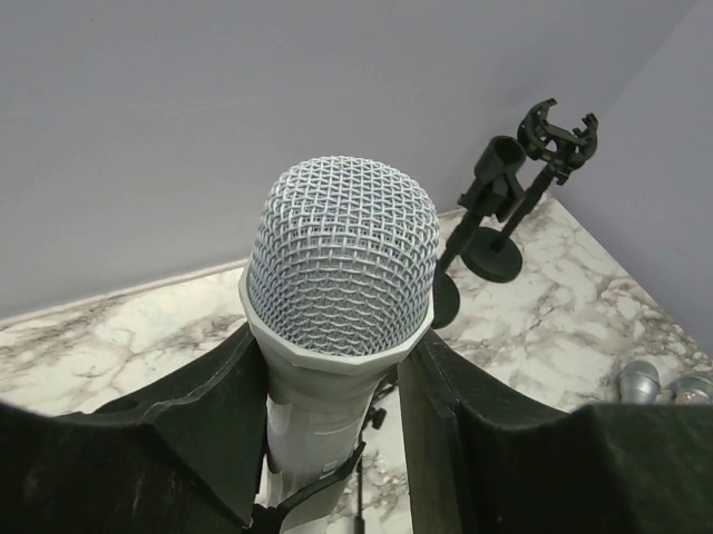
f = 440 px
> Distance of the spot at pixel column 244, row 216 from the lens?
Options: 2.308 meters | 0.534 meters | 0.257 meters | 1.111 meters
0.534 meters
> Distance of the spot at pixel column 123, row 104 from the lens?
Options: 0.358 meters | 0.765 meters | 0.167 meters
0.358 meters
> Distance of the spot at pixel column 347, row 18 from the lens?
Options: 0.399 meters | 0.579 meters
0.399 meters
